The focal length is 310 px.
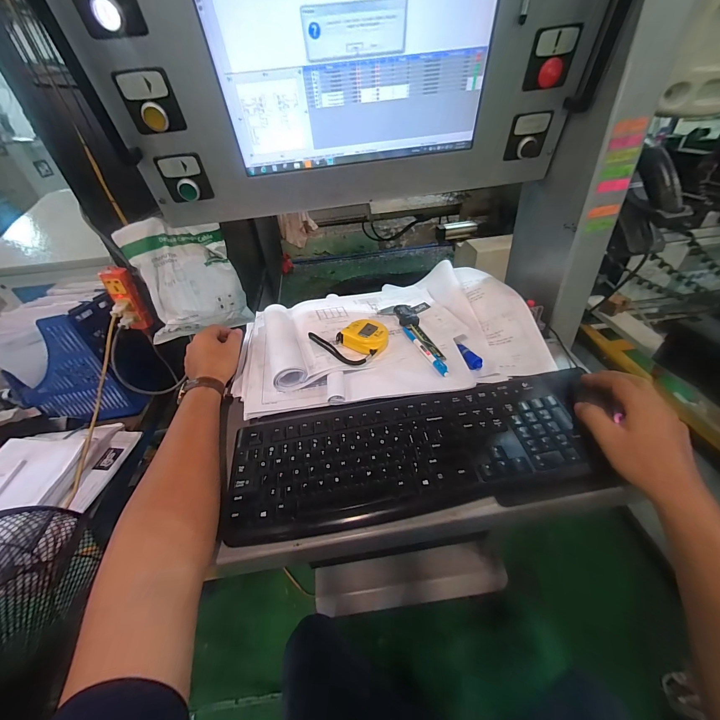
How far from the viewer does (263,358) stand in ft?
1.78

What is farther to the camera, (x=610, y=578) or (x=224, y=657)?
(x=224, y=657)

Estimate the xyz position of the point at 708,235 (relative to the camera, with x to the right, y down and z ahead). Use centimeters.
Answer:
(196.4, -70.3, 175.2)

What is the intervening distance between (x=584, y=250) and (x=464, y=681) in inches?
52.86

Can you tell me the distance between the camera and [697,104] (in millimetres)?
1156

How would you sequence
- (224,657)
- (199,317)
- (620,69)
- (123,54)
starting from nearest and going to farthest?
(123,54) → (620,69) → (199,317) → (224,657)

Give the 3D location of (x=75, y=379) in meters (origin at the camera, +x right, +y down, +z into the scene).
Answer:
(-0.794, 0.053, 0.869)

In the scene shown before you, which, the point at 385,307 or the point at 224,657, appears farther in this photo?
the point at 224,657

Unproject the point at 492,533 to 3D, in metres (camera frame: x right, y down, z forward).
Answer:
(0.487, 0.636, 1.143)

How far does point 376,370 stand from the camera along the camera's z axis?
1.587 ft

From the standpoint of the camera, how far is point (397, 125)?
17.44 inches

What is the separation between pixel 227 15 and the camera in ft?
1.12

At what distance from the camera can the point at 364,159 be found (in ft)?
1.53

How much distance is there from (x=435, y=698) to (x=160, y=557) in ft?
4.06

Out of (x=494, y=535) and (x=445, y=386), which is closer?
(x=445, y=386)

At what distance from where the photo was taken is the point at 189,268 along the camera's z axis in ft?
2.28

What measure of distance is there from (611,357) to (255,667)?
1.69m

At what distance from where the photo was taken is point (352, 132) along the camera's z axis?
441 millimetres

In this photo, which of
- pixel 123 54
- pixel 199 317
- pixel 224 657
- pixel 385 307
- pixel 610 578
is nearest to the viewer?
pixel 123 54

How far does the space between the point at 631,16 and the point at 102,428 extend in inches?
48.81

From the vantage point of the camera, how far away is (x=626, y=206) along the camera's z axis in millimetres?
509

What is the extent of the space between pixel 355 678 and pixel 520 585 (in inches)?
25.19

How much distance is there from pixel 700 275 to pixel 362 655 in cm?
277.0
